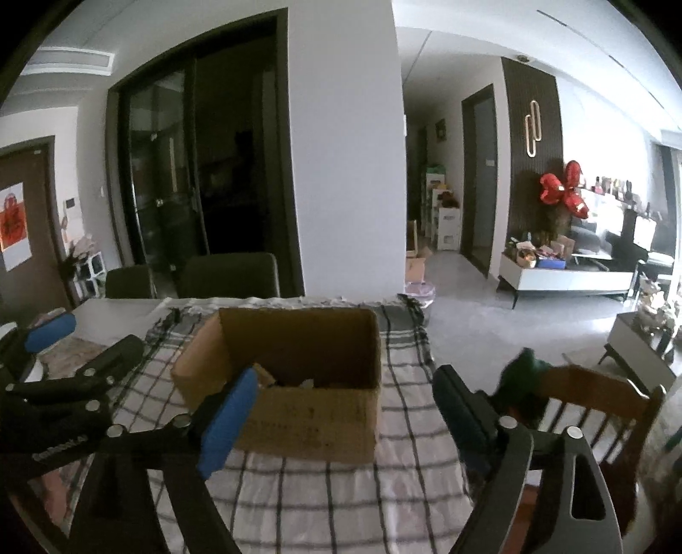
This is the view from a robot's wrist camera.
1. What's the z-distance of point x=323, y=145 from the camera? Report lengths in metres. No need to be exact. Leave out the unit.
1.20
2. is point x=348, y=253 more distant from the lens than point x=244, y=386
Yep.
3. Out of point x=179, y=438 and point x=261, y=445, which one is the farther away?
point x=261, y=445
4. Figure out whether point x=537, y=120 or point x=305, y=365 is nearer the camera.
point x=305, y=365
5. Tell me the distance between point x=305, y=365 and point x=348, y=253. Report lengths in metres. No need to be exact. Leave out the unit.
1.12
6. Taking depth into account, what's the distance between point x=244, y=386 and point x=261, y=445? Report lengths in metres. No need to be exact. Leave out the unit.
0.24
